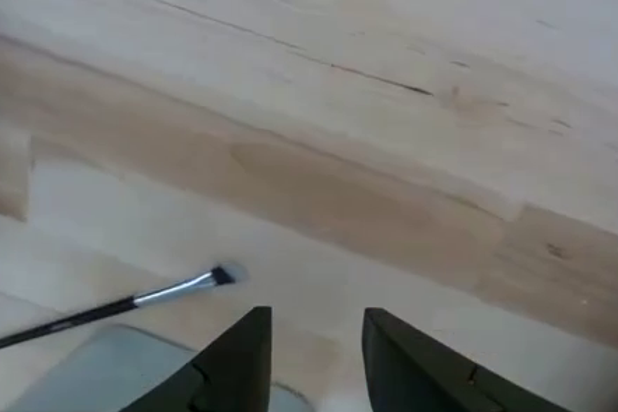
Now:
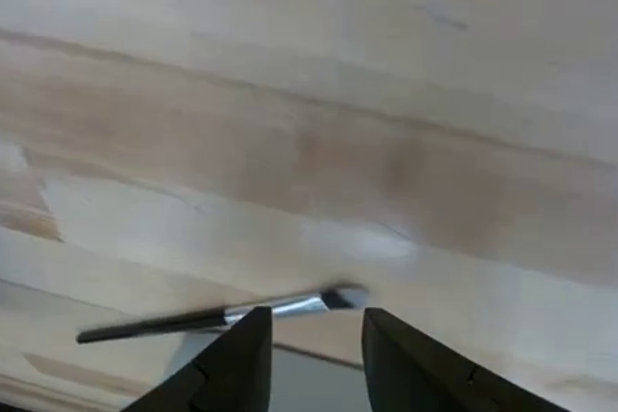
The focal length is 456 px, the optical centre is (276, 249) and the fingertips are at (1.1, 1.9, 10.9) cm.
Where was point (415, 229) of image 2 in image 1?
[291, 218]
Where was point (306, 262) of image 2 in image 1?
[205, 242]
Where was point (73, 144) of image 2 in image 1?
[70, 134]
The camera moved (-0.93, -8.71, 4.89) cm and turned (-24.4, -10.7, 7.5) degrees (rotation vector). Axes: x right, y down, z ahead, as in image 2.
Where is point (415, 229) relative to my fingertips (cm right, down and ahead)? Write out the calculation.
Match in image 1: (291, 218)
Lens distortion: small
Corrected for the turn = (291, 218) rotated by (24.4, 10.7, -7.5) degrees = (368, -8)
Shift in y = -8 - 229 = -237 px
Pixels from centre = -8 - 249 = -257 px
Depth = (focal length * move down - pixels from centre * move ahead) / shift = (456 * (-8.71) - (-257) * 4.89) / (-237) = (-3971.76 - (-1256.73)) / (-237) = -2715.03 / (-237) = 11.5 cm
Right of the camera = (x - centre x) * depth / focal length = (415 - 276) * 11.5 / 456 = 3.5 cm
Down from the camera = (y - centre y) * depth / focal length = (229 - 249) * 11.5 / 456 = -0.5 cm
From the fingertips = (right, down, depth) - fingertips = (3.5, -0.5, 11.5) - (1.1, 1.9, 10.9) = (2.4, -2.4, 0.6) cm
Is that point where the fingertips would close? no
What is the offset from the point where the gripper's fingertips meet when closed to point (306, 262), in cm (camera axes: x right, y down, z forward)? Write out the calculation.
Match in image 1: (205, 242)
Lens distortion: small
Corrected for the turn = (205, 242) rotated by (24.4, 10.7, -7.5) degrees = (275, 40)
Shift in y = 40 - 262 = -222 px
Pixels from centre = 40 - 249 = -209 px
Depth = (focal length * move down - pixels from centre * move ahead) / shift = (456 * (-8.71) - (-209) * 4.89) / (-222) = (-3971.76 - (-1022.01)) / (-222) = -2949.75 / (-222) = 13.3 cm
Right of the camera = (x - centre x) * depth / focal length = (306 - 276) * 13.3 / 456 = 0.9 cm
Down from the camera = (y - centre y) * depth / focal length = (262 - 249) * 13.3 / 456 = 0.4 cm
From the fingertips = (right, down, depth) - fingertips = (0.9, 0.4, 13.3) - (1.1, 1.9, 10.9) = (-0.2, -1.5, 2.4) cm
Is that point where the fingertips would close? no
